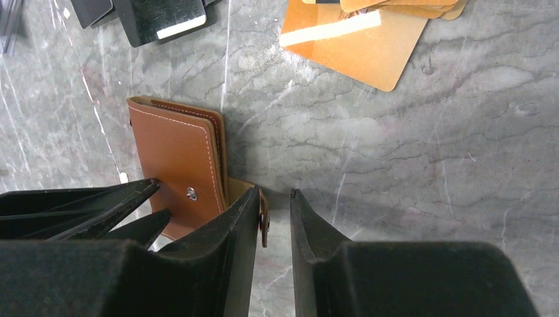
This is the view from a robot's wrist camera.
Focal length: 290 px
From the camera's view, the hand is located, with respect to the tan-brown leather folding card holder at (179, 130), on the right.
Sliding the tan-brown leather folding card holder at (179, 130) over to the orange-gold card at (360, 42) would move it in the image in this vertical direction: up.
Left/right direction to push the orange-gold card to the tan-brown leather folding card holder at (179, 130): left.
